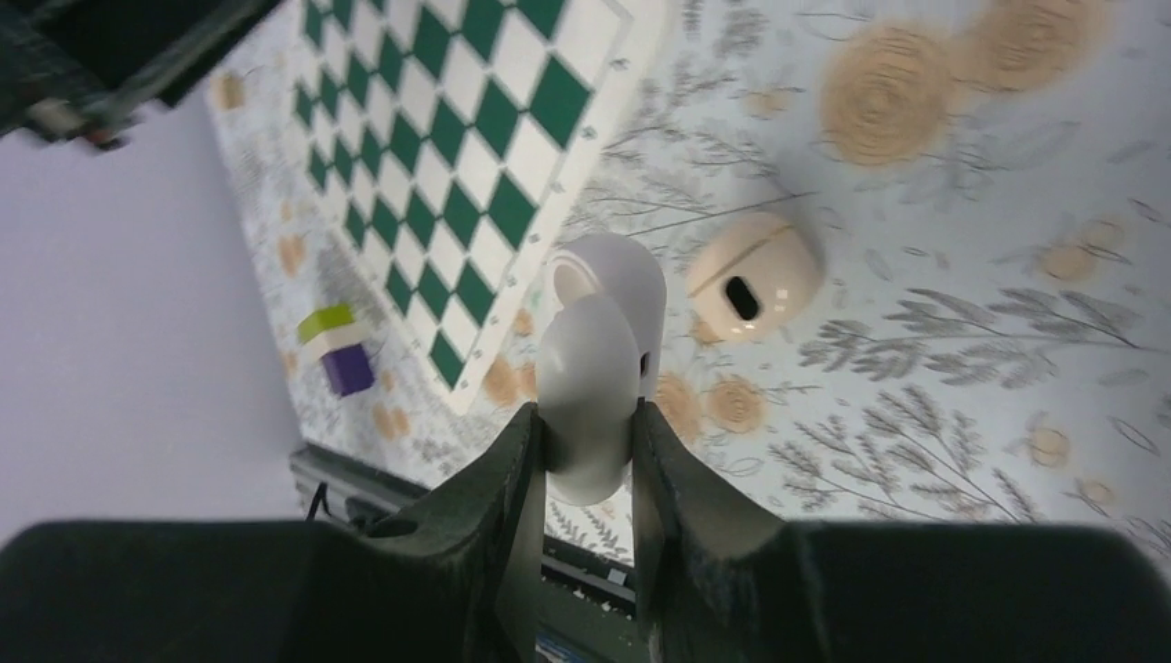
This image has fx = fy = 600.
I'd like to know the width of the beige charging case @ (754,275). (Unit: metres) 0.052 m
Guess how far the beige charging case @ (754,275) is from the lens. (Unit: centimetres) 23.0 cm
